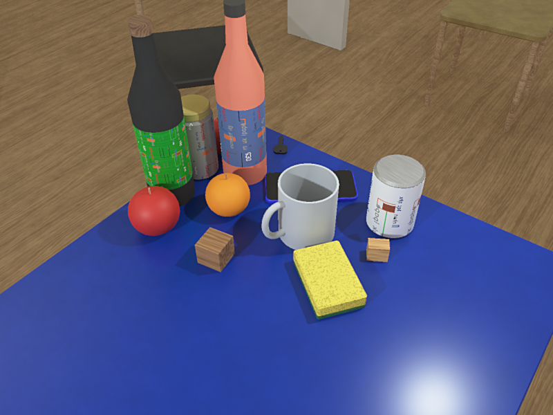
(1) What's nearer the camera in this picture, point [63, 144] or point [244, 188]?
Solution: point [244, 188]
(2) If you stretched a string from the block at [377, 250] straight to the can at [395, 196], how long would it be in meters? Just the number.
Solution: 0.081
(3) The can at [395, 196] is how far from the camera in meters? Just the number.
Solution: 0.756
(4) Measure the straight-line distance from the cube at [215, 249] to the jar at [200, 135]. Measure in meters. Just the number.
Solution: 0.205
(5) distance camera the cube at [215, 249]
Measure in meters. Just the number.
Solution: 0.753
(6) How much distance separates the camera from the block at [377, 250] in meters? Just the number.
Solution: 0.770
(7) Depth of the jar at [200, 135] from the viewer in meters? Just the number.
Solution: 0.857
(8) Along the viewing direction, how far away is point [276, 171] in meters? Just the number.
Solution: 0.938
